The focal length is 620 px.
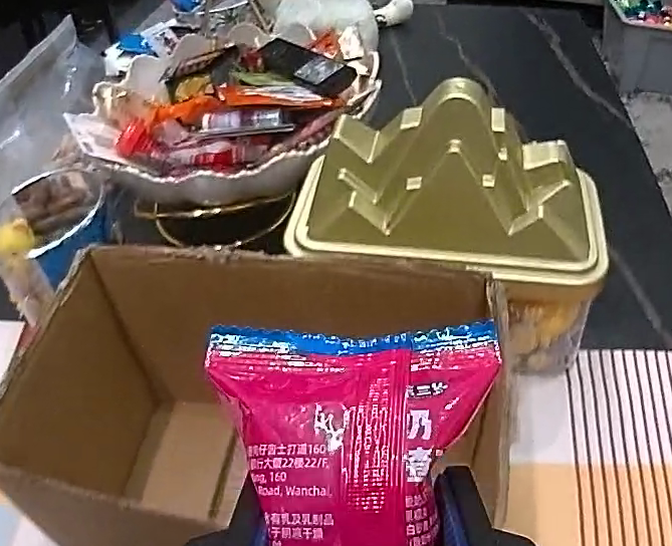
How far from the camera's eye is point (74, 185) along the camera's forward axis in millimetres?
430

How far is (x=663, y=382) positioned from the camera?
41.1cm

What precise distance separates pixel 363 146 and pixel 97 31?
2235 millimetres

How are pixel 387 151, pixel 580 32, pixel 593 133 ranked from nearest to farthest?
pixel 387 151, pixel 593 133, pixel 580 32

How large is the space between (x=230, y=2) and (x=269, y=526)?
88.5 cm

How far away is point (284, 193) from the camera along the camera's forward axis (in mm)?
502

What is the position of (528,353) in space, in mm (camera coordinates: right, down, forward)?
(135, 56, 418)

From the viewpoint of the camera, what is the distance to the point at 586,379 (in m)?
0.424

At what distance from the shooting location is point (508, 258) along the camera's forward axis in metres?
0.367

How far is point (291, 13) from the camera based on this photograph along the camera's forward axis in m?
0.748

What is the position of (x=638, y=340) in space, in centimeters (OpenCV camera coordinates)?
(23.7, 5.1, 44.3)

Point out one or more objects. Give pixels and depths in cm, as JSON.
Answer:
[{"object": "pink snack bag", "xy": [356, 481], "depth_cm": 9.9}]

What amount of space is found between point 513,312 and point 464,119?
0.130 m

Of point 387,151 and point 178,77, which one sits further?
point 178,77

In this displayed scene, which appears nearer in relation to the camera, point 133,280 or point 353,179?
point 133,280

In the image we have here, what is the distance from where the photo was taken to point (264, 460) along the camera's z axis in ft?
0.334

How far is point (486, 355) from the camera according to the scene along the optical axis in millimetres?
112

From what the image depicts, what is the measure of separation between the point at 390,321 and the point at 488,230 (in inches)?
3.54
